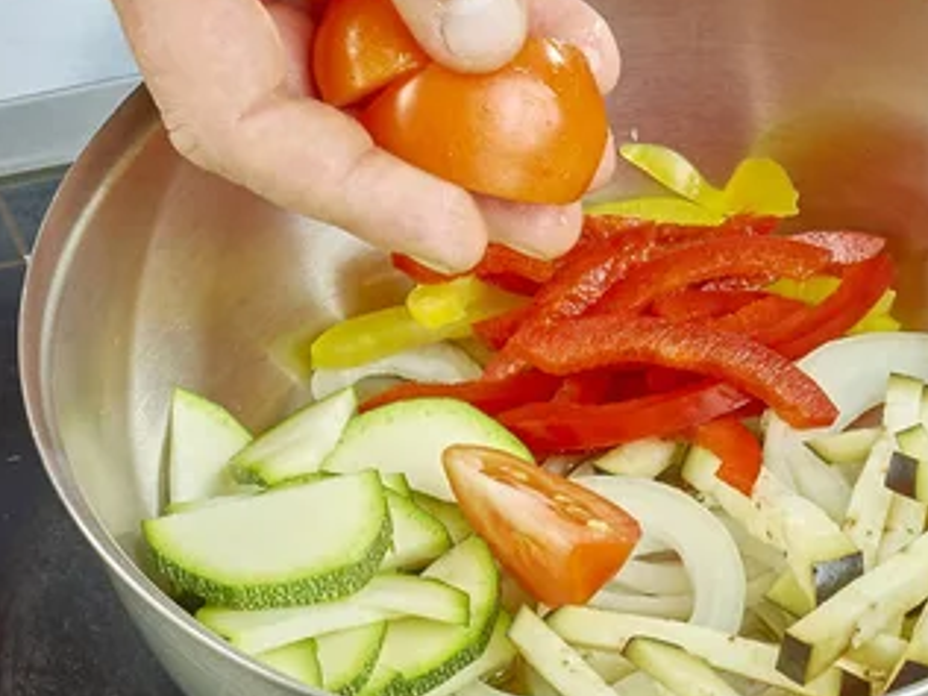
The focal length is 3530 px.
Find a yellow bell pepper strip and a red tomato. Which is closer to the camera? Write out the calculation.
Yellow bell pepper strip: pixel (720, 201), depth ≈ 75.9 cm
Red tomato: pixel (500, 124), depth ≈ 64.7 cm
Depths: 64.7 < 75.9
Closer to the camera: red tomato
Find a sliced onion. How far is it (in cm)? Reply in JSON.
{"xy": [923, 362], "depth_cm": 72.0}
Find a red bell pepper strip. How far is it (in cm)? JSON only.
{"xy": [679, 356], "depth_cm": 69.7}
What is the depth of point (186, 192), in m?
0.70
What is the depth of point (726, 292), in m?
0.72
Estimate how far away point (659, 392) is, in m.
0.71
